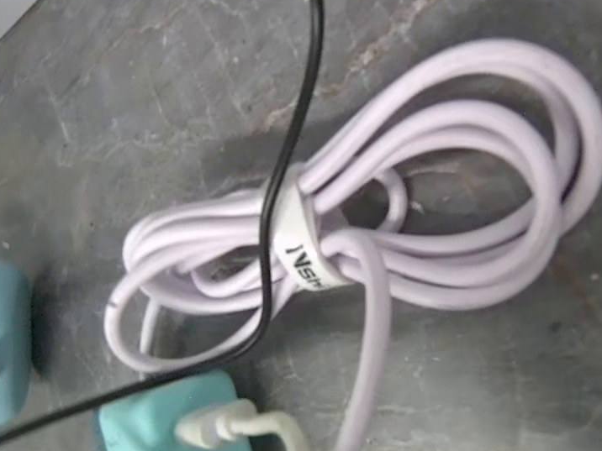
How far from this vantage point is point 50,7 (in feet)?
0.78

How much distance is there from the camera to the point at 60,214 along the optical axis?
0.23 metres

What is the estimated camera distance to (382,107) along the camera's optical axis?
0.430ft

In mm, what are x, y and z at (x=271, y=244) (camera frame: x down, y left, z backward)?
(5, 6, -143)

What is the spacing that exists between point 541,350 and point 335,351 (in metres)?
0.06

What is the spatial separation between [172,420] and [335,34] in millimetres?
105

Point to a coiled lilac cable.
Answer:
[435,185]

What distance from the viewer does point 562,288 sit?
0.12m

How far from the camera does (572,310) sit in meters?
0.12

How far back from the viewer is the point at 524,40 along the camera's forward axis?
0.12 meters

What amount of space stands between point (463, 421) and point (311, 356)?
0.04 m

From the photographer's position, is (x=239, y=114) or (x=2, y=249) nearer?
(x=239, y=114)

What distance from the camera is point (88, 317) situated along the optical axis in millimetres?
219

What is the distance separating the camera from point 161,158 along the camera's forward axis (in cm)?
19.6

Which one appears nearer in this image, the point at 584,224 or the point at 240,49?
the point at 584,224

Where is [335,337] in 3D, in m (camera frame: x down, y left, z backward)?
(0.029, -0.010, -0.153)

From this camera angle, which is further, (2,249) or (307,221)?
(2,249)

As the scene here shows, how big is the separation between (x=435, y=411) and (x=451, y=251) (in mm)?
39
